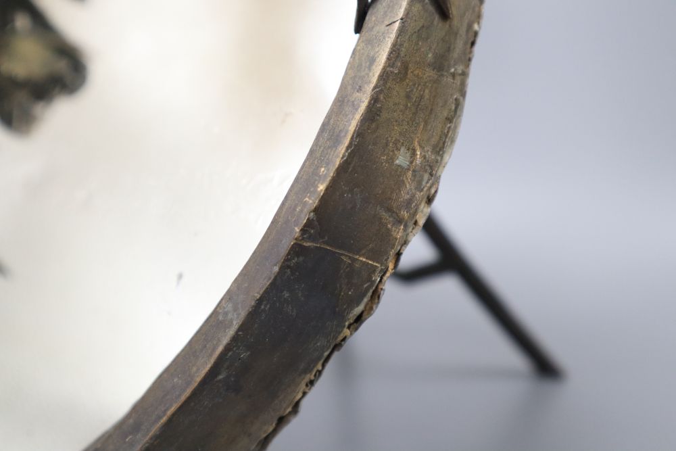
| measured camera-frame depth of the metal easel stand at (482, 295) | 0.484 metres. |
